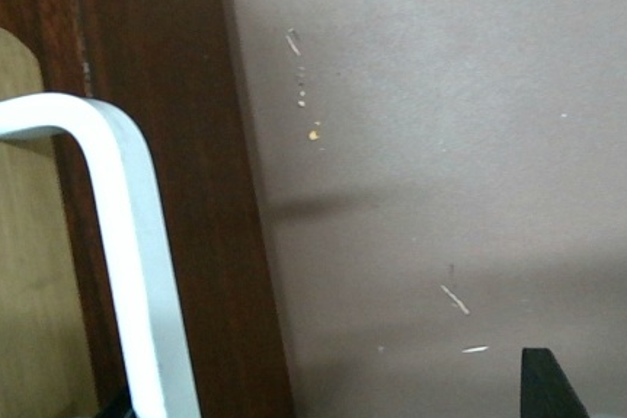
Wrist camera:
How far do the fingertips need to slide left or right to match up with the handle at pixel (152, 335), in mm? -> 41 millimeters left
